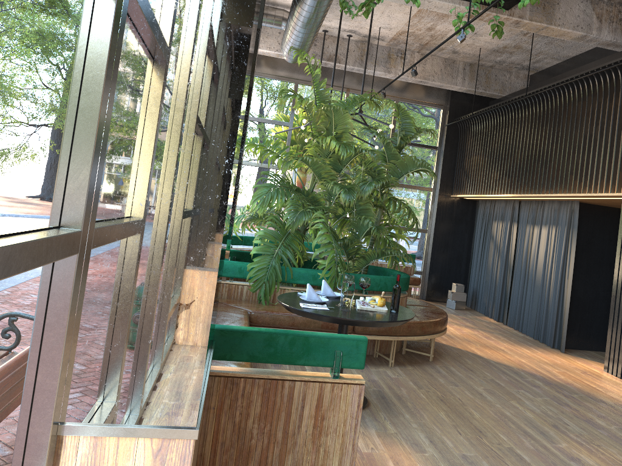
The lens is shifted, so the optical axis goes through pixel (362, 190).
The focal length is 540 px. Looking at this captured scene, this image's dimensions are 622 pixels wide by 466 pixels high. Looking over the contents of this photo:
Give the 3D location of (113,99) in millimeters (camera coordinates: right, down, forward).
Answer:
(-736, -266, 1593)

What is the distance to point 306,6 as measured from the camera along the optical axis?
5523 millimetres

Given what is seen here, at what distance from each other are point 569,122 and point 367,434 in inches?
193

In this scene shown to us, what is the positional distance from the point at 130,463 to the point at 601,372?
600 centimetres

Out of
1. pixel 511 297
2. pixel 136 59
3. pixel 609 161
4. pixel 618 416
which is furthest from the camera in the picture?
pixel 511 297

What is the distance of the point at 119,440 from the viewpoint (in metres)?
1.58

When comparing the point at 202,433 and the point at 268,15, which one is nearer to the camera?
the point at 202,433

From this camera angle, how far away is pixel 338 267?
5755 millimetres

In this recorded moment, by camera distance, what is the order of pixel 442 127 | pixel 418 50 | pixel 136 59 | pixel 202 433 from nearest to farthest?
pixel 136 59 < pixel 202 433 < pixel 418 50 < pixel 442 127

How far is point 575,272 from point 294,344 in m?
5.77

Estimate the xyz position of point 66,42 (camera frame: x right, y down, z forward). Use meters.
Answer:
(-0.74, -0.37, 1.35)

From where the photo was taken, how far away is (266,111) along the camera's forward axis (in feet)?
32.3

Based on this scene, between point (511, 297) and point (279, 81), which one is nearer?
point (511, 297)

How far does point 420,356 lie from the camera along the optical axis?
5969mm

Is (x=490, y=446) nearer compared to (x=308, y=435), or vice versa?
(x=308, y=435)

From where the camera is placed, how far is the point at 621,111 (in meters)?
5.97

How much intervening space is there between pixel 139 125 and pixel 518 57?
8.46 m

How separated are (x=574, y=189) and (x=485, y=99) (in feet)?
14.1

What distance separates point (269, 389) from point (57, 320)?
4.55 feet

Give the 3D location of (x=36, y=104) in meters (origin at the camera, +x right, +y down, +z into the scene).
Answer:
(-0.74, -0.19, 1.22)

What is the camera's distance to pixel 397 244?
23.3 ft

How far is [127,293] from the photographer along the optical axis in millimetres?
1594

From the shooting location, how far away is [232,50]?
1671mm
